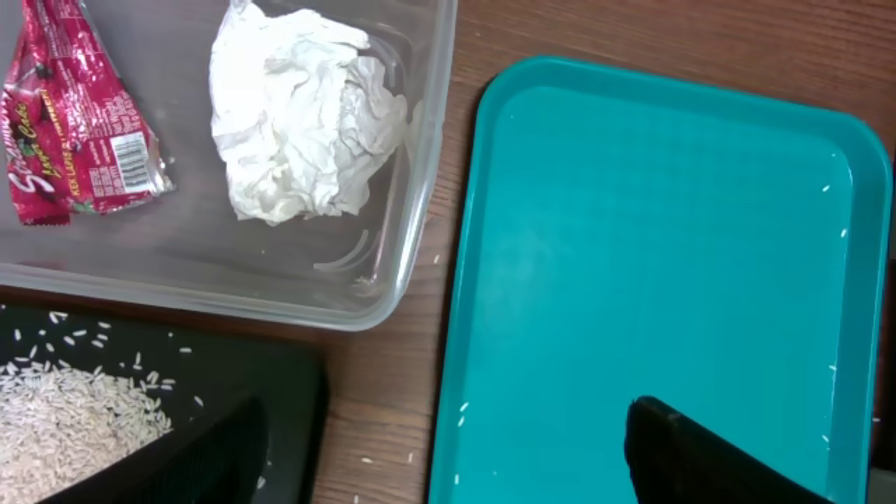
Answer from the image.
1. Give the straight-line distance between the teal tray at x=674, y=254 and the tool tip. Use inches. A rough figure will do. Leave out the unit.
10
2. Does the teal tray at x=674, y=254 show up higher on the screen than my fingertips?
yes
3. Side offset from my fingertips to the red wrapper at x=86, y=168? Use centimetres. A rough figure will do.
20 to the left
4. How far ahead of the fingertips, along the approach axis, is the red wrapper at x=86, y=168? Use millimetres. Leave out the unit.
171
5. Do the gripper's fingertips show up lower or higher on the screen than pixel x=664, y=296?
lower
